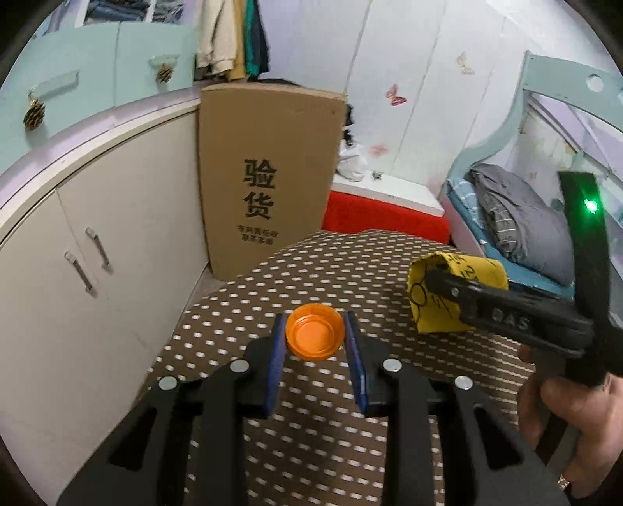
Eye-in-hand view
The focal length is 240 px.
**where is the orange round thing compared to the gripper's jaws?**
it's between the tips of the two jaws.

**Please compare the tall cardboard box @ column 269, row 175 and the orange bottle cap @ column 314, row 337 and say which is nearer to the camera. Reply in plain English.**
Of the tall cardboard box @ column 269, row 175 and the orange bottle cap @ column 314, row 337, the lower depth value goes to the orange bottle cap.

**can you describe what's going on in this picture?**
a gripper with two black jaws is holding up a small round orange object over a brown surface with pale dashes. on the right, a hand holds a second black device near a crumpled yellow cloth. behind them are pale cabinets, a big cardboard box and a blue bed with grey bedding.

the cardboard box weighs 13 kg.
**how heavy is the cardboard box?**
the cardboard box weighs 13 kg.

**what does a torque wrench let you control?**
it lets you control how tightly a bolt or nut is turned.

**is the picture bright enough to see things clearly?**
yes, the room is well lit and most things are easy to make out.

